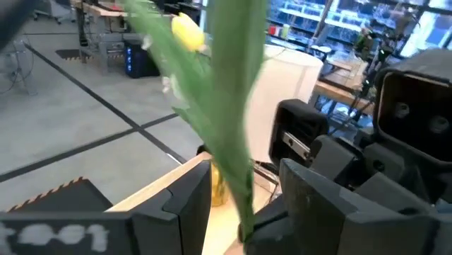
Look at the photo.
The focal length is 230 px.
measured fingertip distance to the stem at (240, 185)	20 millimeters
